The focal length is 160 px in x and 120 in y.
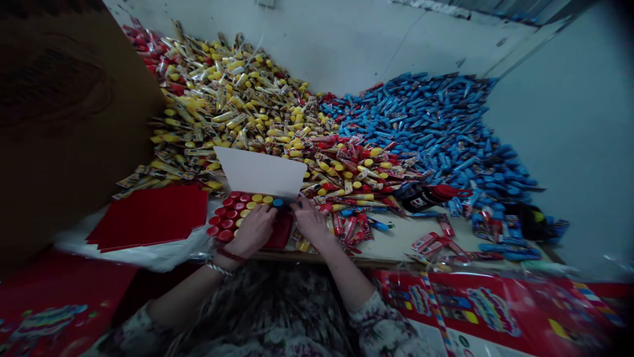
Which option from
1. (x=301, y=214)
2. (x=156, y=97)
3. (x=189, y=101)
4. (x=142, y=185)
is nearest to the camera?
(x=301, y=214)

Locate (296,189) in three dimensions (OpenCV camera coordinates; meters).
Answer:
(-0.032, 0.034, 0.366)

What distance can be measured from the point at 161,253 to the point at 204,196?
193 mm

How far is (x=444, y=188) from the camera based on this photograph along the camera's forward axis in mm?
458

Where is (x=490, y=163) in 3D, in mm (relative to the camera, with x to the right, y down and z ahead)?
(848, -89, 725)

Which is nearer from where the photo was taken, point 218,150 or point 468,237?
point 218,150

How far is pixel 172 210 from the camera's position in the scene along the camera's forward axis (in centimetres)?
46.1

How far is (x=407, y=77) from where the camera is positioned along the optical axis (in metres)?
0.876

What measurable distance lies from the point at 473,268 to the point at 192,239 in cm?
79.1

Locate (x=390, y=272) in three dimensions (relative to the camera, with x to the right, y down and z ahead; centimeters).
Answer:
(19.2, 29.7, 36.7)

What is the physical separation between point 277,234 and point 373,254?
292 mm

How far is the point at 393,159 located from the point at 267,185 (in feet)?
1.806

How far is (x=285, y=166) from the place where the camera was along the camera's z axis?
0.948ft

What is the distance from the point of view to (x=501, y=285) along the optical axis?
0.198 m

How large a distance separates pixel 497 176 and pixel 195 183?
1185 millimetres

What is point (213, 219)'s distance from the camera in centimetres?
36.1

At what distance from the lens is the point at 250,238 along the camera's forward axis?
10.84 inches

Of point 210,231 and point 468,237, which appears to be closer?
point 210,231

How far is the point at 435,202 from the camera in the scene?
1.598 ft

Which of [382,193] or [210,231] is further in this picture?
[382,193]

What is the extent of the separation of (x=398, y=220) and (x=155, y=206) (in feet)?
2.600

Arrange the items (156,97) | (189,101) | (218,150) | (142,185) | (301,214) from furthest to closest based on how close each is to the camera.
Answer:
(189,101) > (156,97) > (142,185) > (301,214) > (218,150)

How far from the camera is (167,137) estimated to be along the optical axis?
51.1 cm
